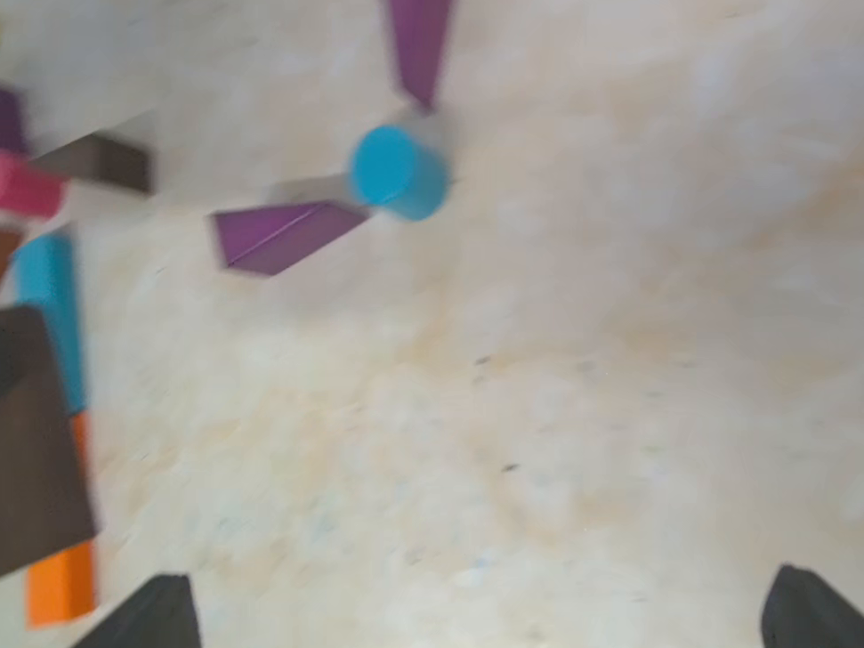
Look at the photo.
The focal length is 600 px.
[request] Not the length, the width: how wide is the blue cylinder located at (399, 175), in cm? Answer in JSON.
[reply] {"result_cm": 2.6}
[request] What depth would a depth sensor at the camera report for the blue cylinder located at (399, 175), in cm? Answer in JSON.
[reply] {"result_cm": 21.4}
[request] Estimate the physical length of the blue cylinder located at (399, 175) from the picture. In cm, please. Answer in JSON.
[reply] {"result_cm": 3.7}
